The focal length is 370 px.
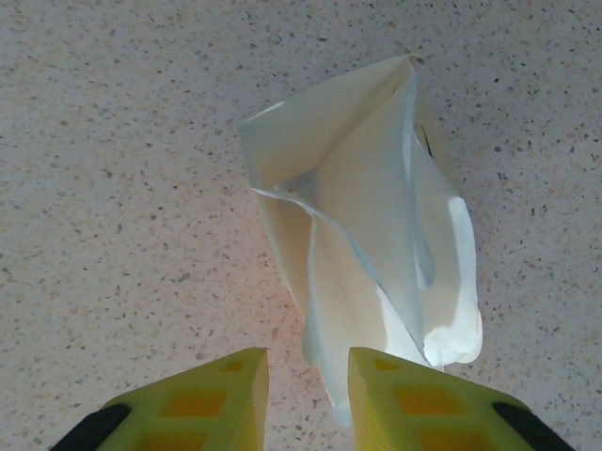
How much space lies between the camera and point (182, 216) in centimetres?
20.7

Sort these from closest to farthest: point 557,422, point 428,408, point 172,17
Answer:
point 428,408 → point 557,422 → point 172,17

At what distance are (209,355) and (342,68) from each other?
7.04 inches

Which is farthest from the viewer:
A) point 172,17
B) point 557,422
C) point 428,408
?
point 172,17

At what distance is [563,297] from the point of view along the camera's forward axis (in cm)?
19.8

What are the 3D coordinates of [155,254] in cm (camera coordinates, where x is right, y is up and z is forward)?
(-8.2, -1.4, 20.6)

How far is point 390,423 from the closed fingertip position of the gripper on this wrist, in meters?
0.038

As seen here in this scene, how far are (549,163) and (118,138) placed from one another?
0.803ft

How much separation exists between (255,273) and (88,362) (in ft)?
0.346

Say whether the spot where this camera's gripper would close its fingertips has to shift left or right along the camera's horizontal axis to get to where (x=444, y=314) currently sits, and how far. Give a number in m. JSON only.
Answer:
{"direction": "right", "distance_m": 0.052}

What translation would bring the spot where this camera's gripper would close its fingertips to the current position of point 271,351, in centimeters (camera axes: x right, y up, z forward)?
(-1.8, -3.2, 10.7)

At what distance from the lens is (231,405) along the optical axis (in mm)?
64

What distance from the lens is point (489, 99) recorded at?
0.679 ft

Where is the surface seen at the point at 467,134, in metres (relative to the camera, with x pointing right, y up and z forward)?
(0.093, 0.053, 0.206)

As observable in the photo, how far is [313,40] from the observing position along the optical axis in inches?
8.37

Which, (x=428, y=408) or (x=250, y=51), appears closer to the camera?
(x=428, y=408)

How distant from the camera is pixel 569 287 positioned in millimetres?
198

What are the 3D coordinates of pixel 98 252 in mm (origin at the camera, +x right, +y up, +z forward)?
(-116, -13, 208)

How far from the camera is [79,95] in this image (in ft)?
0.705

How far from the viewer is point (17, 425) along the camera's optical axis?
0.202m

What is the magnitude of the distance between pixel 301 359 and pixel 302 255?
5.7cm

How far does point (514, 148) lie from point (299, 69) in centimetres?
12.9

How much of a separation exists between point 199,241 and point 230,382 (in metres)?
0.143

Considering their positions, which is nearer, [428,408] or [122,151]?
[428,408]

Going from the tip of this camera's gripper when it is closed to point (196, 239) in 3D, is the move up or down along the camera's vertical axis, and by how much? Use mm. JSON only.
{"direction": "up", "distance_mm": 29}

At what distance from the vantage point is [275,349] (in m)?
0.200
